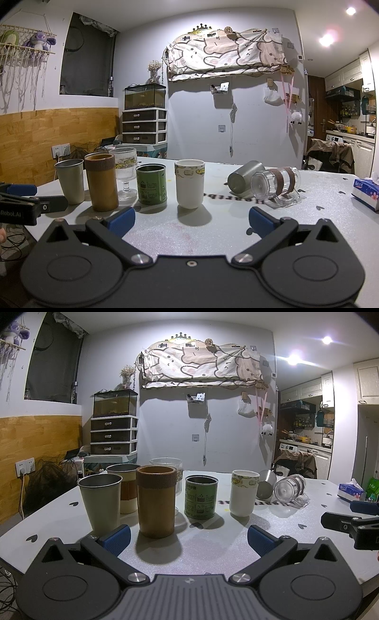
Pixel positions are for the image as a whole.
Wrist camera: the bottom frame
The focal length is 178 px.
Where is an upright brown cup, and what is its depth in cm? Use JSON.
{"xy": [156, 501], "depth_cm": 29.1}
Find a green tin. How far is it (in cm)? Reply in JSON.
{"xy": [201, 496], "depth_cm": 37.1}
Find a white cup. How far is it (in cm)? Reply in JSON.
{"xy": [244, 493], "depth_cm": 37.4}
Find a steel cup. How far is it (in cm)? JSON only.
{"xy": [266, 484], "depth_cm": 49.1}
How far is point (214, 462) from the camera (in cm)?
139.8
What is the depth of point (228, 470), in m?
1.411
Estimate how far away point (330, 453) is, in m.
1.681
